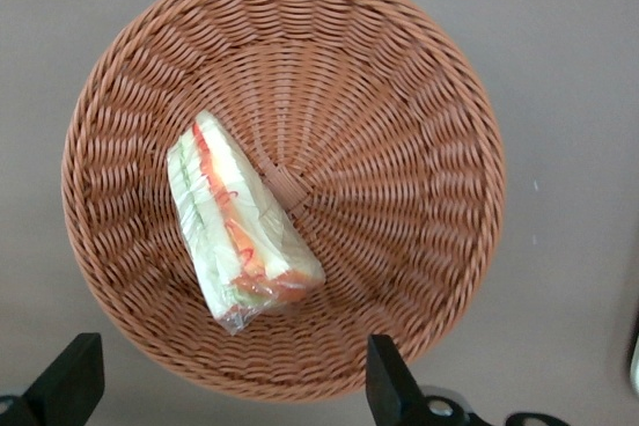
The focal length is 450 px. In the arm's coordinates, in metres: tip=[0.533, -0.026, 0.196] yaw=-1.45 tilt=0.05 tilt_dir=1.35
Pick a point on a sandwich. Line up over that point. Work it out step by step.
Sandwich: pixel (240, 221)
Spot straight below the gripper: (253, 281)
Error right in the picture ≈ -0.008 m
Error up in the picture ≈ 0.026 m
Picture right, in the arm's axes = (cos(yaw), sin(yaw)) = (cos(-1.45), sin(-1.45)) = (0.121, -0.993)
Picture up, in the arm's axes = (-sin(yaw), cos(yaw)) = (0.993, 0.121)
Move = error right × picture right + error up × picture up = -0.008 × (0.121, -0.993) + 0.026 × (0.993, 0.121) = (0.025, 0.011) m
Goal = tip + move = (0.533, -0.026) + (0.025, 0.011) = (0.558, -0.015) m
Distance to move = √(0.025² + 0.011²) = 0.027 m
Already lined up (within 0.02 m)? 0.027 ≥ 0.02, so no
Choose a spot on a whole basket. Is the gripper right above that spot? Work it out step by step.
Whole basket: pixel (408, 145)
Spot straight below the gripper: (253, 281)
Error right in the picture ≈ 0.103 m
Error up in the picture ≈ 0.064 m
Picture right, in the arm's axes = (cos(yaw), sin(yaw)) = (cos(-1.45), sin(-1.45)) = (0.121, -0.993)
Picture up, in the arm's axes = (-sin(yaw), cos(yaw)) = (0.993, 0.121)
Move = error right × picture right + error up × picture up = 0.103 × (0.121, -0.993) + 0.064 × (0.993, 0.121) = (0.076, -0.095) m
Goal = tip + move = (0.533, -0.026) + (0.076, -0.095) = (0.609, -0.121) m
Distance to move = √(0.076² + (-0.095)²) = 0.122 m
Lined up (within 0.02 m)? 0.122 ≥ 0.02, so no
